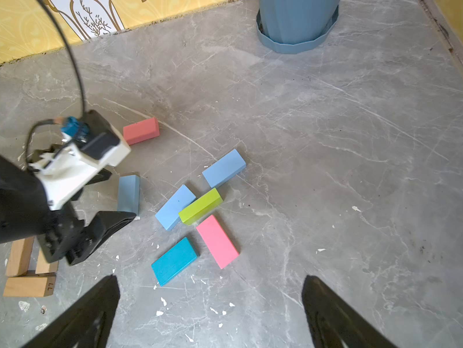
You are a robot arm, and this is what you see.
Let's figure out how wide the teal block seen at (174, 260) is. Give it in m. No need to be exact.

About 0.03 m across.

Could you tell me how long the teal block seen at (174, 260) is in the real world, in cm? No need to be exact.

Somewhere around 6 cm.

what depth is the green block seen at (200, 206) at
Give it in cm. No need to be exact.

I'd say 26 cm.

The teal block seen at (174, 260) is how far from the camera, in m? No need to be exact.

0.26 m or so.

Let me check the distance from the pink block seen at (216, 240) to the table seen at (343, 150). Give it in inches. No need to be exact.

Approximately 8 in.

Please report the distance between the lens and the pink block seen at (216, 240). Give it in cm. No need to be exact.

Roughly 26 cm.

